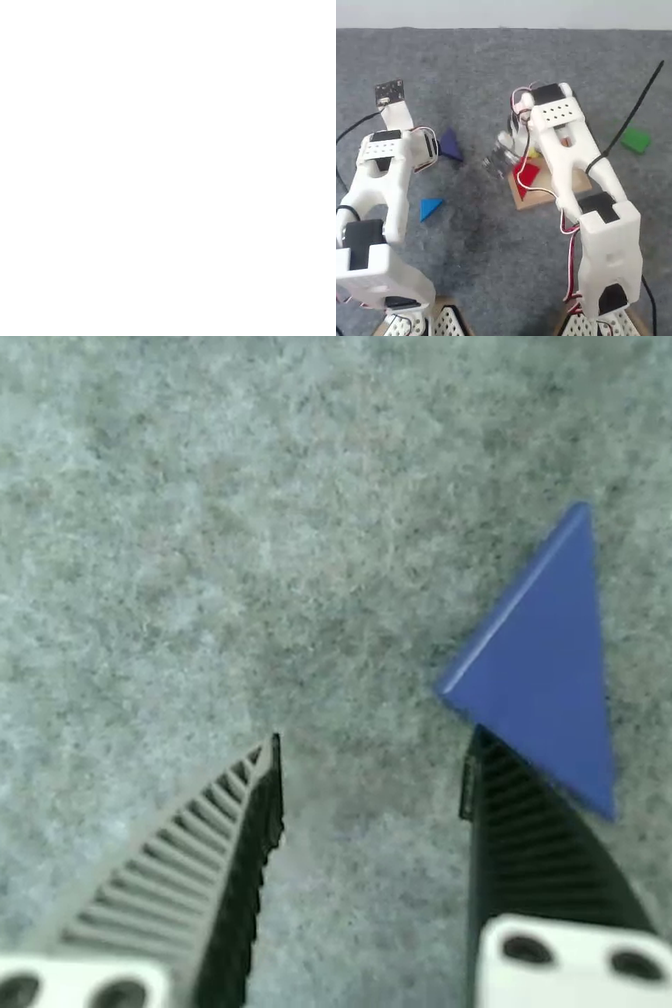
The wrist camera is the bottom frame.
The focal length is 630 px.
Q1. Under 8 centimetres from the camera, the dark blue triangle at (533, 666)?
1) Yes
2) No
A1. 2)

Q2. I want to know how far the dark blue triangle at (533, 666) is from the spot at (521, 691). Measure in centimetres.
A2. 0.6 centimetres

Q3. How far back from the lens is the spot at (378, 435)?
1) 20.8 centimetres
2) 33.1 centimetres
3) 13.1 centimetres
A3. 3)

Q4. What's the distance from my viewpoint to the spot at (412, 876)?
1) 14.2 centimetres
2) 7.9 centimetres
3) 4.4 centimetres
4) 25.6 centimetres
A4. 1)

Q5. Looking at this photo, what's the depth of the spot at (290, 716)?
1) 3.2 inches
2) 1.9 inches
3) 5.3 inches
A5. 3)

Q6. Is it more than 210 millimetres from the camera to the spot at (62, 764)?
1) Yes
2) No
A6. 2)

